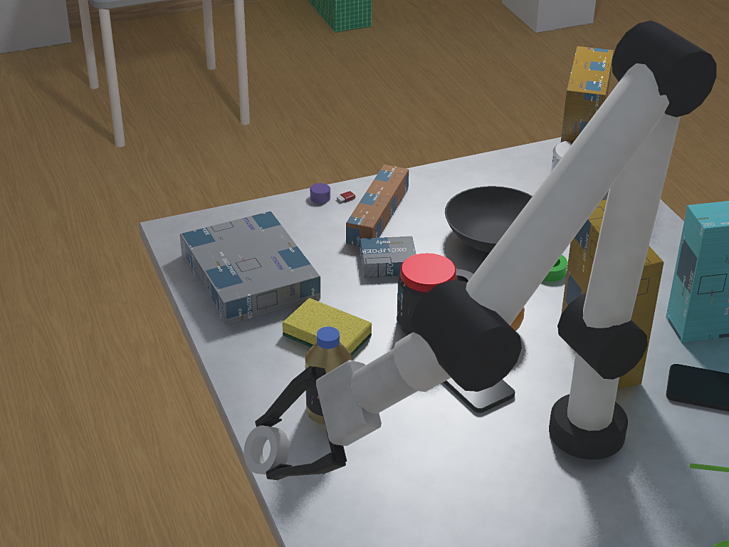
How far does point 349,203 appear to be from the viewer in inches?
83.97

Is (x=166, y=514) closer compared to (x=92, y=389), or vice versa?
(x=166, y=514)

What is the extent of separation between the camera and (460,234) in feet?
6.500

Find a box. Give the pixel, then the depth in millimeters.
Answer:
(385, 255), 1967 millimeters

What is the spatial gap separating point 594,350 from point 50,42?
10.134 feet

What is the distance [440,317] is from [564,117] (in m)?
0.939

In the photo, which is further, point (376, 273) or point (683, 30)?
point (683, 30)

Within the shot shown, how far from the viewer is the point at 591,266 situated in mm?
1737

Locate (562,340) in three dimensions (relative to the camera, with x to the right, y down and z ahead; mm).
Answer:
(289, 98, 1844)

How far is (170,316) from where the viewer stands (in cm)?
305.2

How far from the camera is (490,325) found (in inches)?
47.16

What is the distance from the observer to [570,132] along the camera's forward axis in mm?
2091

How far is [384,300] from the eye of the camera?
191.8 centimetres

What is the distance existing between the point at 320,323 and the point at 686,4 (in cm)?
312.5

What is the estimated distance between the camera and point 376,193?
2.082 metres

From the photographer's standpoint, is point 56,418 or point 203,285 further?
point 56,418

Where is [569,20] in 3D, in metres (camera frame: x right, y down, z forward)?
(0.702, -0.868, 4.339)

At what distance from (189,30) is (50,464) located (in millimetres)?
2067
